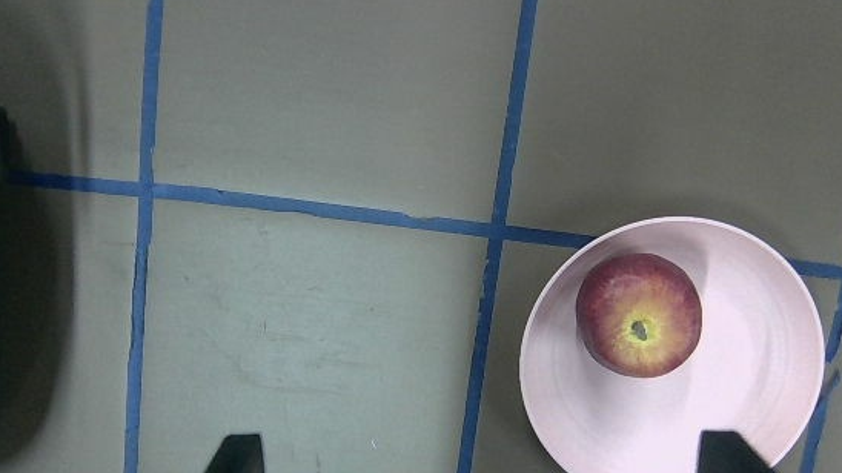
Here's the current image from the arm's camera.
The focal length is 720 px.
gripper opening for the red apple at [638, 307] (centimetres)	7.2
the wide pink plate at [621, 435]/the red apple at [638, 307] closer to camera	red apple
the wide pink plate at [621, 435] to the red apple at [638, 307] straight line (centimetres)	12.3
